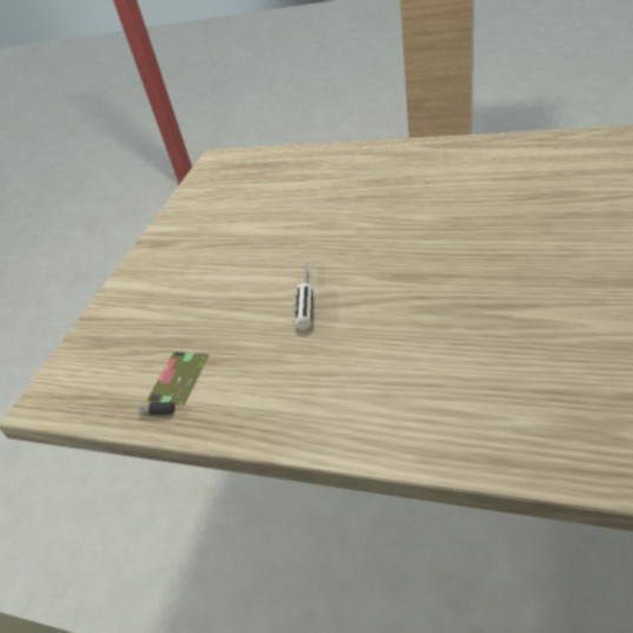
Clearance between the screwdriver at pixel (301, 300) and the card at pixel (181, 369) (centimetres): 12.0
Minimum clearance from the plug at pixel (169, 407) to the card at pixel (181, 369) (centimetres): 0.6
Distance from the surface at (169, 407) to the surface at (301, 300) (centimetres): 22.3
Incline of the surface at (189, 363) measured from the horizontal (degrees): 0
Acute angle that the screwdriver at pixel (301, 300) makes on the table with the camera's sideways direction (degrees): 89
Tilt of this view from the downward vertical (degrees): 49
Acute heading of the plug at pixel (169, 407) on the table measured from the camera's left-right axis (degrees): 6
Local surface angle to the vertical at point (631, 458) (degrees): 90
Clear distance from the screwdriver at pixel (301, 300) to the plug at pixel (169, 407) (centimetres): 18.4
